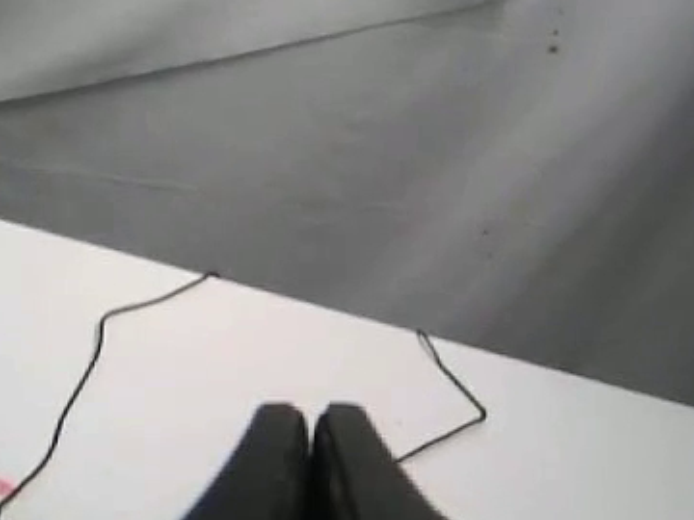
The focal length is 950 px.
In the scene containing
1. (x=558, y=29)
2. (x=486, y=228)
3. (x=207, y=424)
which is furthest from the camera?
(x=486, y=228)

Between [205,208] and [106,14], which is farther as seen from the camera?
[205,208]

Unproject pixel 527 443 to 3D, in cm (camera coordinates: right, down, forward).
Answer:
(12.1, 12.4, 64.9)

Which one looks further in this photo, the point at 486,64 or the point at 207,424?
the point at 486,64

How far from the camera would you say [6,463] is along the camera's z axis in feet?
1.701

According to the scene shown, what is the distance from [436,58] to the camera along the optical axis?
1226 millimetres

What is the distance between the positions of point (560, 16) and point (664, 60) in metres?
0.143

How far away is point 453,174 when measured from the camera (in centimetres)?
128.6

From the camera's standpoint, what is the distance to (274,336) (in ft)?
2.318

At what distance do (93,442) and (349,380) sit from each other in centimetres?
19.5

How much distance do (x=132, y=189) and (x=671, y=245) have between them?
744mm

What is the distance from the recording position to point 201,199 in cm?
132.1

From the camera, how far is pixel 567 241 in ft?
4.326

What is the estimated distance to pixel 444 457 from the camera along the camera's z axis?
2.017 feet

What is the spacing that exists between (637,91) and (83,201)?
0.760m

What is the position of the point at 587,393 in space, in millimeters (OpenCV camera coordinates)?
(180, 101, 728)

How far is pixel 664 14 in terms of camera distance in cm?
119.8

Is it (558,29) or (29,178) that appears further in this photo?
(29,178)

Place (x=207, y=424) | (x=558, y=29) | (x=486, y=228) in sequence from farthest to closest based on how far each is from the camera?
(x=486, y=228), (x=558, y=29), (x=207, y=424)

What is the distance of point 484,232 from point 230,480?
1242 mm

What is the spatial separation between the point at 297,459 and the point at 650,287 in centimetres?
131.3

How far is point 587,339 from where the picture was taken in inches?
54.28

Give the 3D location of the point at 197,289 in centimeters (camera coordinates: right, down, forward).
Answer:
(-11.8, 2.4, 74.4)
